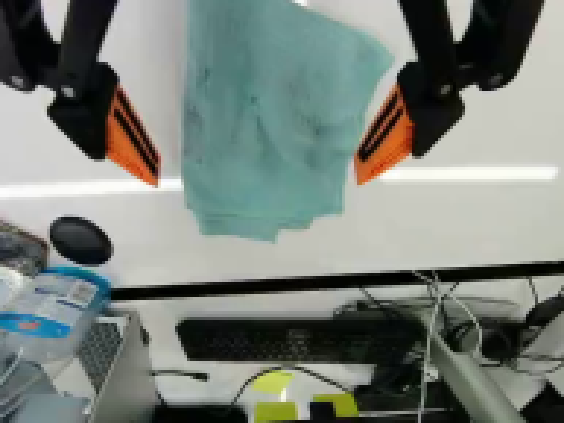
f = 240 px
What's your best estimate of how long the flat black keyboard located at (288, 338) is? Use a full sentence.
The physical length of the flat black keyboard located at (288, 338) comes to roughly 43.3 centimetres.
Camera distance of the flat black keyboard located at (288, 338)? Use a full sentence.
The depth of the flat black keyboard located at (288, 338) is 44.5 centimetres.
